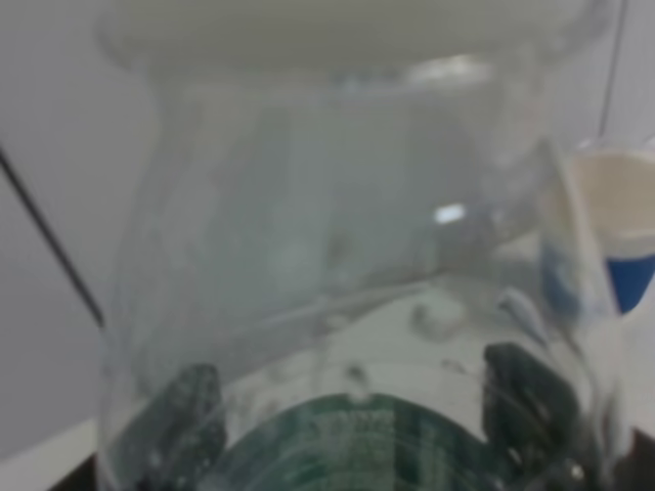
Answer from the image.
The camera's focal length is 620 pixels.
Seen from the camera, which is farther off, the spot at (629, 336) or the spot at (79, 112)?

the spot at (629, 336)

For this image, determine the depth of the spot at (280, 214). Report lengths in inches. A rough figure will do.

14 in

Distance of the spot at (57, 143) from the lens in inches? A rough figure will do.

11 in

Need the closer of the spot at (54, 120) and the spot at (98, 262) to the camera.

the spot at (54, 120)

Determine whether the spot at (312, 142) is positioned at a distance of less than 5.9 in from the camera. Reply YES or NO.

NO

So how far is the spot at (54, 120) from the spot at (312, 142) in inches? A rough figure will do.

5 in

